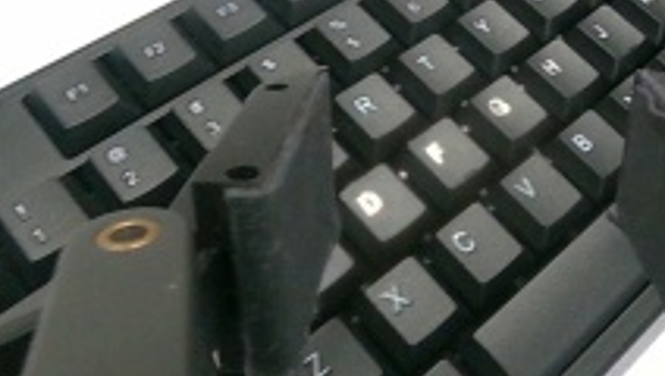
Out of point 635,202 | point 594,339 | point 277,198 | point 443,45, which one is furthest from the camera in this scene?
point 443,45

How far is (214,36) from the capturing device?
0.158 metres

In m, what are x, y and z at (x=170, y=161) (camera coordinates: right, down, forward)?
(-0.032, -0.005, 0.142)

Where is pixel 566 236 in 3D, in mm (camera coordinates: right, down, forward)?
(50, 10, 140)

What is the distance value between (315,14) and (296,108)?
75 mm

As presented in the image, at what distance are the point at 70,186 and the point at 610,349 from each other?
0.366ft

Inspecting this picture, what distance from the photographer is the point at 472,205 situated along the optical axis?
0.473 ft

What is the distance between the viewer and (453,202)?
0.140 metres

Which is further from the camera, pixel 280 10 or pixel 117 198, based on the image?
pixel 280 10

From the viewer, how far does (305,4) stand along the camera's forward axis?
164 mm

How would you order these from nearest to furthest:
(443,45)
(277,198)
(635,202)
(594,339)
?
(277,198), (635,202), (594,339), (443,45)

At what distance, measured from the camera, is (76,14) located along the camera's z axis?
18.8cm

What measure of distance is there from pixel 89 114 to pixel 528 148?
0.093 metres

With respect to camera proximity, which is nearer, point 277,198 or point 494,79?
point 277,198

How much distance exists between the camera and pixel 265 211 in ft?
0.265

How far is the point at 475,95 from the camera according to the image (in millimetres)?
156

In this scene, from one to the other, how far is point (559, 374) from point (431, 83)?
6.8 cm

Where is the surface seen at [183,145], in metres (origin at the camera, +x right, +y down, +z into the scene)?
(-0.030, -0.009, 0.147)

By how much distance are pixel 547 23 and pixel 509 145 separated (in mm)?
38

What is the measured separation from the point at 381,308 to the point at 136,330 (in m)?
0.067

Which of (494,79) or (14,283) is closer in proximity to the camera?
(14,283)

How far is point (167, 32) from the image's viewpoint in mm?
158

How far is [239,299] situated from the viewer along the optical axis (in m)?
0.085
